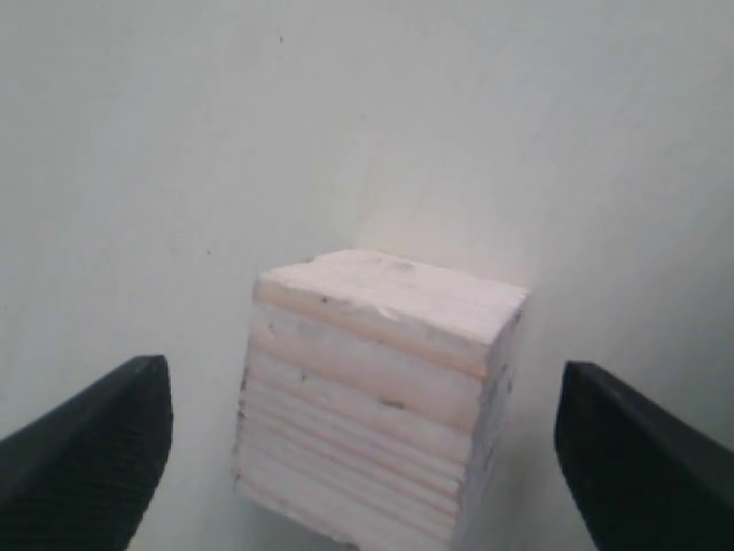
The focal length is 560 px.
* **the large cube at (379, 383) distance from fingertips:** 0.7 inches
